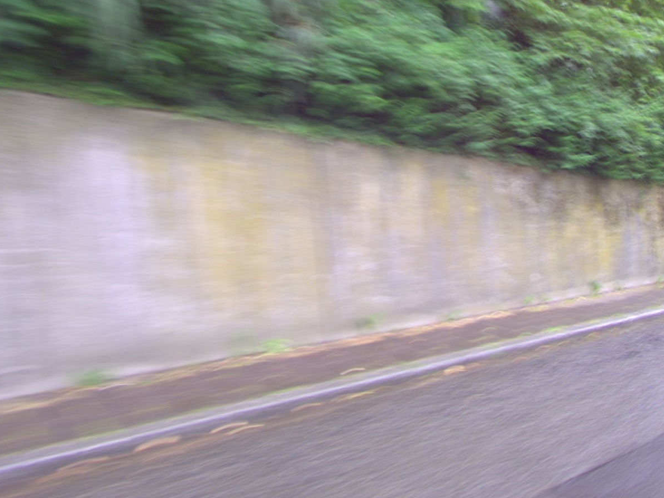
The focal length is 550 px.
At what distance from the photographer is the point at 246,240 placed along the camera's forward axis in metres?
5.55

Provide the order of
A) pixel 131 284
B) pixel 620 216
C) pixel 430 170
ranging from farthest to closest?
pixel 620 216 > pixel 430 170 > pixel 131 284

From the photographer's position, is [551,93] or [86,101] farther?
[551,93]

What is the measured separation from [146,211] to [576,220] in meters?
6.91

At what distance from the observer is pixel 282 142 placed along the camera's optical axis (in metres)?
5.76

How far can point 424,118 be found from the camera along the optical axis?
6.70 meters

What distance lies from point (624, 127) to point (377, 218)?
5.05 metres

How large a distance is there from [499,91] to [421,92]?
113 cm

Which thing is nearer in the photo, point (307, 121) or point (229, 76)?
point (229, 76)

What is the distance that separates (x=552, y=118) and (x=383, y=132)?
2897 millimetres

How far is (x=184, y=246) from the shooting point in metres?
5.21

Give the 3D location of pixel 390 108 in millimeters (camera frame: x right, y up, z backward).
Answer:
(695, 1614, -6485)

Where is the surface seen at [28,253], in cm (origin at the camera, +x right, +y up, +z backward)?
(-236, -3, -448)

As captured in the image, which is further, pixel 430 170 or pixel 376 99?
pixel 430 170

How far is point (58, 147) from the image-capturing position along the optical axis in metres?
4.59

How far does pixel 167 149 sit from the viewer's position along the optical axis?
5.08 m

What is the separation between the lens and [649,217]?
10.4 metres

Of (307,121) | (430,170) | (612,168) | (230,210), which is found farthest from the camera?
(612,168)

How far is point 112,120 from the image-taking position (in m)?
4.80

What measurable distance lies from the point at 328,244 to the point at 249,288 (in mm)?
1040

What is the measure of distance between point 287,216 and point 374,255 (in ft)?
4.03

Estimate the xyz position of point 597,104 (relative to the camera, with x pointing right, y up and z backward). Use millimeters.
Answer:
(4192, 2194, -8433)

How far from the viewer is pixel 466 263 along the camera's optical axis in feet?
24.4
